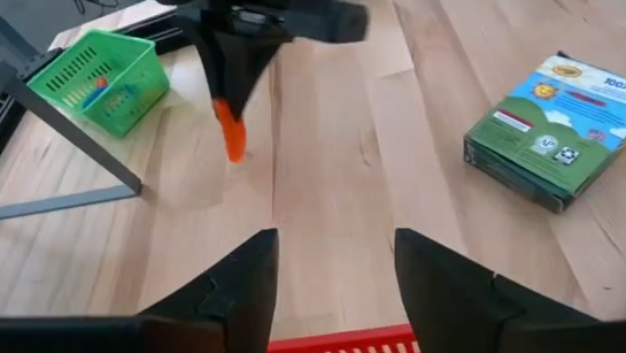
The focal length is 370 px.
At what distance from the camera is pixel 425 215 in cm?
25.9

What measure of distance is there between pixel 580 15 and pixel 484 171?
185mm

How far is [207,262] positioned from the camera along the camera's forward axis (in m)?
0.290

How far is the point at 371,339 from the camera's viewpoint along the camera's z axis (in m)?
0.171

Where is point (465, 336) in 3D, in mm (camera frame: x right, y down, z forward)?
(28, 30, 69)

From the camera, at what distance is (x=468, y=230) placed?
245 mm

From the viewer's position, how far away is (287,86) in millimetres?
384

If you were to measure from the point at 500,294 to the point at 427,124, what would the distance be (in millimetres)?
253

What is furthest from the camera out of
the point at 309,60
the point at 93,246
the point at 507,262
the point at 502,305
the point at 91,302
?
the point at 309,60

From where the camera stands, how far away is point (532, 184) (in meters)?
0.229

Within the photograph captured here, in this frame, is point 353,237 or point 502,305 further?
point 353,237

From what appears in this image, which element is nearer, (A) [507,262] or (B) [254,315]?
(B) [254,315]

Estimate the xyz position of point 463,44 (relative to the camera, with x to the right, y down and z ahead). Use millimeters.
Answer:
(138, -122, 346)

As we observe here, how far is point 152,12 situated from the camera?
581 mm

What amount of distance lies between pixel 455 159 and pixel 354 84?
0.127m

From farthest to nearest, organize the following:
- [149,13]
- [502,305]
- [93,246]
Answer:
[149,13]
[93,246]
[502,305]

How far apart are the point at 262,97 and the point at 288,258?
0.613 ft

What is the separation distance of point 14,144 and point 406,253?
583 millimetres

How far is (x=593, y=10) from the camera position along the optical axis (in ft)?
1.063

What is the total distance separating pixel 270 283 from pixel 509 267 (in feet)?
0.611

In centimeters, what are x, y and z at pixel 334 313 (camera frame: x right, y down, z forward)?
(1.4, 8.8, 23.9)

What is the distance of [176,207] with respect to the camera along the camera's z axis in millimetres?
333

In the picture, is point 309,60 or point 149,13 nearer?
point 309,60
